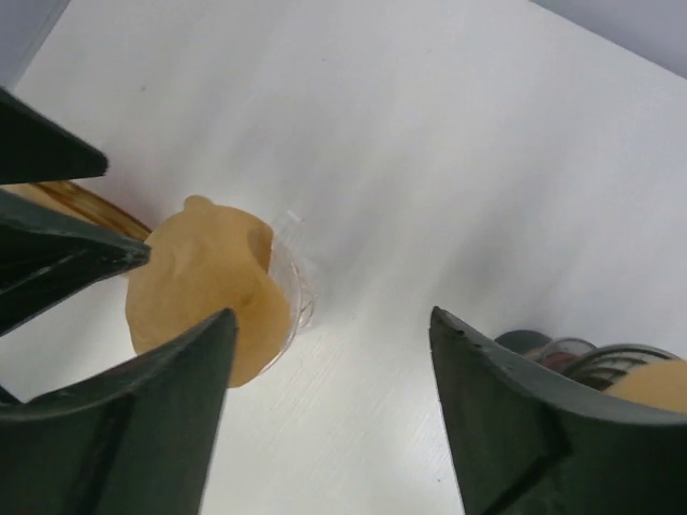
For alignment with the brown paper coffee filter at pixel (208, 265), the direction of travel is left.
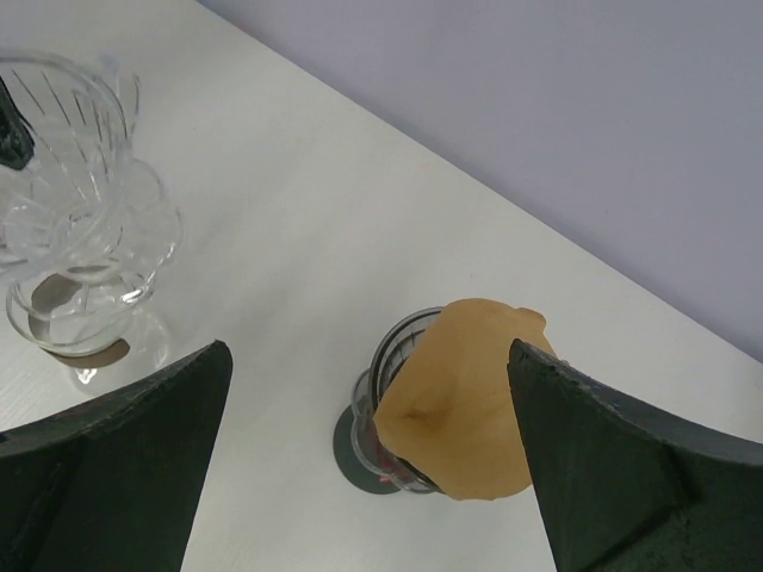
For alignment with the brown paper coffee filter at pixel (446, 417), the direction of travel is right.
